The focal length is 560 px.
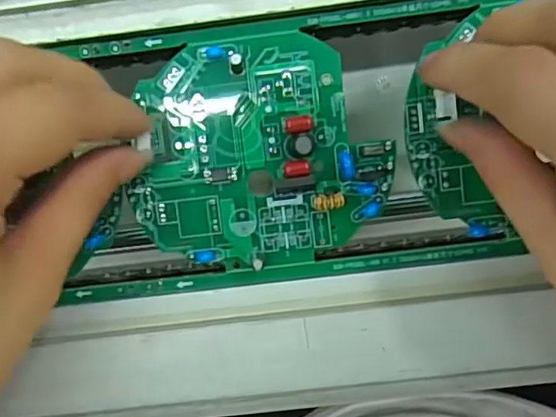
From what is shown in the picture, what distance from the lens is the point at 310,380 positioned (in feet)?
0.677

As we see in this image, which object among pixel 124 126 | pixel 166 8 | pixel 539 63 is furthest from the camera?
pixel 166 8

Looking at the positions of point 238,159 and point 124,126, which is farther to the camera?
point 238,159

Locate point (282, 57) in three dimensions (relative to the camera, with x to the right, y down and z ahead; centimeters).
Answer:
(0.2, -5.4, 20.4)

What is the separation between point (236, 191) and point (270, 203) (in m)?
0.014

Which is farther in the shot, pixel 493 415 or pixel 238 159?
pixel 493 415

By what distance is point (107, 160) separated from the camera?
0.177 m

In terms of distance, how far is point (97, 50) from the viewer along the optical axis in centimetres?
20.2

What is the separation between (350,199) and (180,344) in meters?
0.082

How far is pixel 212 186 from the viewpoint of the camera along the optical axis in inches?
8.27

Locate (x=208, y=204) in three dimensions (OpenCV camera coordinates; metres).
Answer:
(-0.026, -0.002, 0.211)

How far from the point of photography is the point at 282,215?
212mm

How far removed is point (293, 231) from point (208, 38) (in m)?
0.077

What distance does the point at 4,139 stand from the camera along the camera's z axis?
0.127m

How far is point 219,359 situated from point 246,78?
0.103 meters

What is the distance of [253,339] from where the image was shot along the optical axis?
0.671ft

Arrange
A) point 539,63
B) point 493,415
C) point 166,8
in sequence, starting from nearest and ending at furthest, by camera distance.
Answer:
1. point 539,63
2. point 166,8
3. point 493,415

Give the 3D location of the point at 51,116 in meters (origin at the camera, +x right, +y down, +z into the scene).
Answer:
(-0.058, -0.023, 0.141)

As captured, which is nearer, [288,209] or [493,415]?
[288,209]

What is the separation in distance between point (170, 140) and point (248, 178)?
3.2 cm

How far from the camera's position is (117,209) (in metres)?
0.211

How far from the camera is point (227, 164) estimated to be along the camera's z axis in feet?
0.685

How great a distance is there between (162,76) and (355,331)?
116 mm
